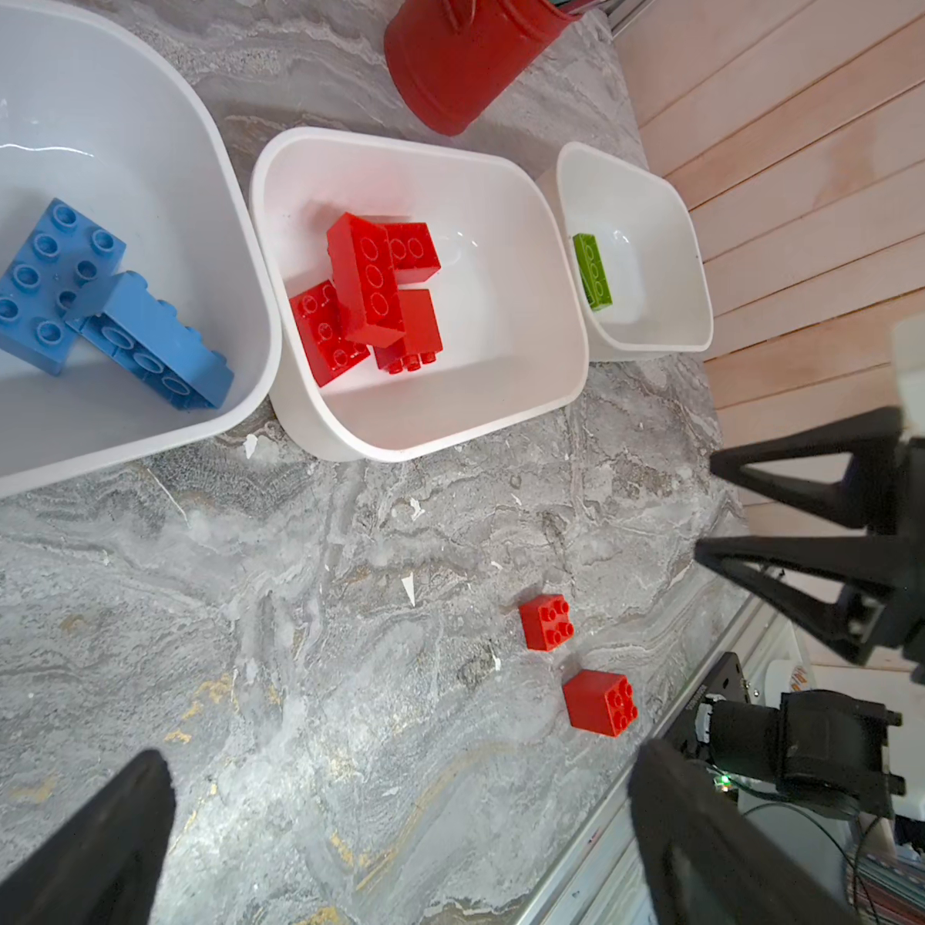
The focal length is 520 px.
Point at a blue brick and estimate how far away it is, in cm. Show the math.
Location: (68, 252)
Opposite edges: (13, 354), (86, 218)
Size in pixels = √((86 - 13)² + (354 - 218)²) = 154 px
Real size ≈ 6.5 cm
Distance from the camera = focal length × real size / size in pixels = 520 × 6.5 / 154 = 21.9 cm
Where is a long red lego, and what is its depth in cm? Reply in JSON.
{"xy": [331, 351], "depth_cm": 29.6}
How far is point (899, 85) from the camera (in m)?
0.510
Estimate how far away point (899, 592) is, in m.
0.198
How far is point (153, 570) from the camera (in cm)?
24.6
